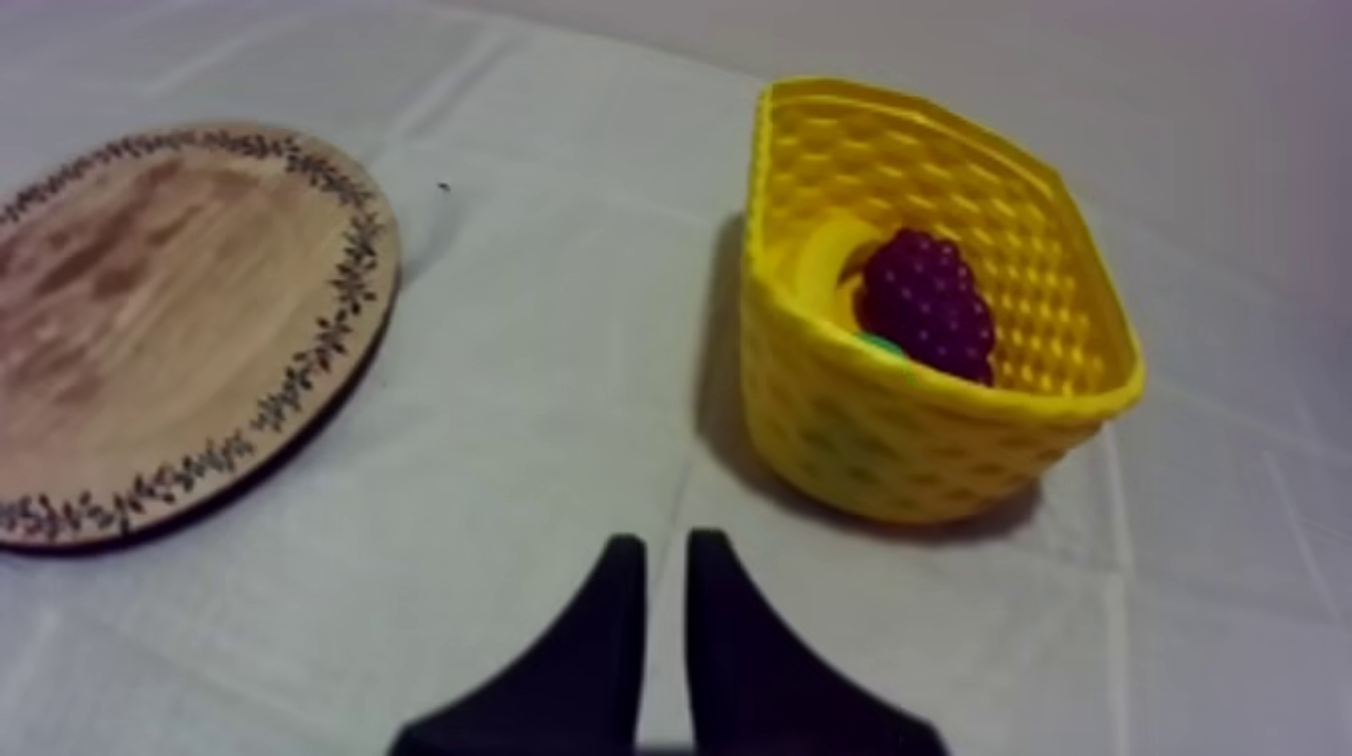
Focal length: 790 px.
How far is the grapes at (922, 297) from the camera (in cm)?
41.5
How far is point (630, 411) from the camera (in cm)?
35.2
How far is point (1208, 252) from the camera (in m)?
0.617
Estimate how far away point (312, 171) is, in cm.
40.3
